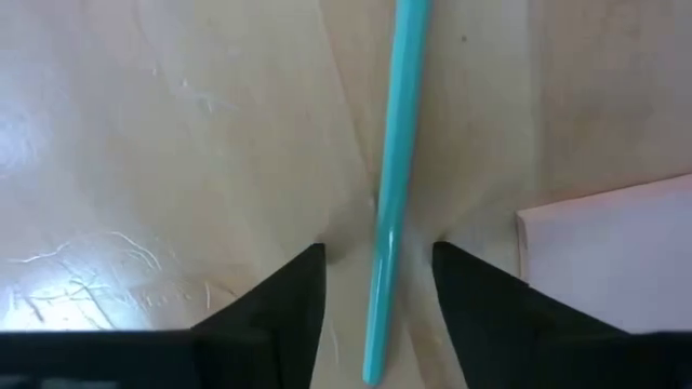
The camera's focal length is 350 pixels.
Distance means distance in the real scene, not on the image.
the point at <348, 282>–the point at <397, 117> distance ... 2 inches
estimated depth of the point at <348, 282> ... 4 inches
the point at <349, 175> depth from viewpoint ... 4 inches
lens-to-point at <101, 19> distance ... 3 inches
